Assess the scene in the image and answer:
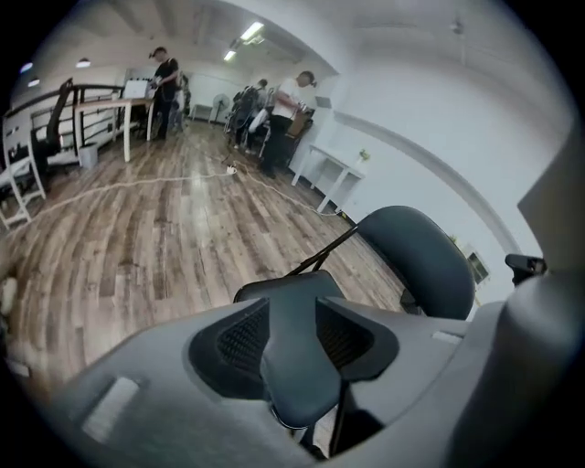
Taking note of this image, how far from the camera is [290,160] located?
2920 millimetres

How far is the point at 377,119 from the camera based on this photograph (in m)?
1.51

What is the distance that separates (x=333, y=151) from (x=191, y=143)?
277.5 centimetres

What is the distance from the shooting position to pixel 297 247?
1216 mm

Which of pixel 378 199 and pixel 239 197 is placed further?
pixel 378 199

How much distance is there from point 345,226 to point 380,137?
1.50m

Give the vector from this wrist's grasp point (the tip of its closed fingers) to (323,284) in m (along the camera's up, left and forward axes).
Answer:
(-0.147, -0.110, 0.379)

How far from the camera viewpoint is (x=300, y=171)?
2232mm

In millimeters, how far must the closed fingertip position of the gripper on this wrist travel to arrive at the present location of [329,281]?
453

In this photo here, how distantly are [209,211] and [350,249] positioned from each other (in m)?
1.56

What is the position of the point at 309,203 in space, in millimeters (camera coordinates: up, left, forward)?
(433, -274, 2090)

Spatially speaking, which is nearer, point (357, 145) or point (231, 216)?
point (231, 216)

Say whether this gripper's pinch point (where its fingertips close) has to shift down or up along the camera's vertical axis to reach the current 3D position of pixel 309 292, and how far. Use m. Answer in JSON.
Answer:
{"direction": "down", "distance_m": 0.152}

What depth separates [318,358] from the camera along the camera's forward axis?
0.927 ft

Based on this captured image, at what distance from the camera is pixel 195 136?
2545mm

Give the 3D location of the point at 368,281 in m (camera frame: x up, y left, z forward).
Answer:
(-0.527, -0.815, 1.299)

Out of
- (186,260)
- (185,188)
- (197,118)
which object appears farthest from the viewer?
(197,118)

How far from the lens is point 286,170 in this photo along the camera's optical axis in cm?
298.7

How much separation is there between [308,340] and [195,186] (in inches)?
61.92

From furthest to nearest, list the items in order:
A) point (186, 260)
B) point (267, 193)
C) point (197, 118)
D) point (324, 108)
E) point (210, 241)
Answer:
point (197, 118), point (324, 108), point (267, 193), point (210, 241), point (186, 260)

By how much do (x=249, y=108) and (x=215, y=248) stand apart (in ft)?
9.84

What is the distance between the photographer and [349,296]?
3.397ft

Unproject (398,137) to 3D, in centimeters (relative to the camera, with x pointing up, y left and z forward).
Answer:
(130.6, -149.1, 140.3)

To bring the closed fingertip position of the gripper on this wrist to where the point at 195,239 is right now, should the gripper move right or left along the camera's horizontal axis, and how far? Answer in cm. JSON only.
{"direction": "left", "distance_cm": 65.3}

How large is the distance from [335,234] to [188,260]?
1.57m

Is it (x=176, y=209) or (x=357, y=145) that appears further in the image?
(x=357, y=145)

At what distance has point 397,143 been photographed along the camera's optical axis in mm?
1477
